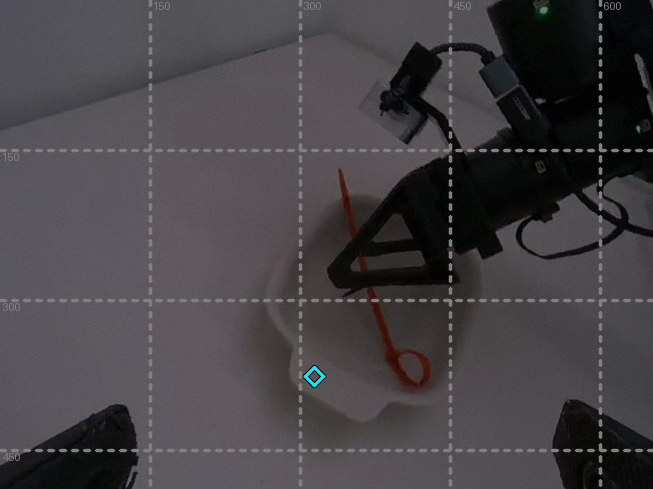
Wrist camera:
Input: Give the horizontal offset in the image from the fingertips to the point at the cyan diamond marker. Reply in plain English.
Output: 18 mm to the left.
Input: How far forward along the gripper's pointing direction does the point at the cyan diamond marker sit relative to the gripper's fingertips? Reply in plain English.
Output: About 123 mm, forward only.
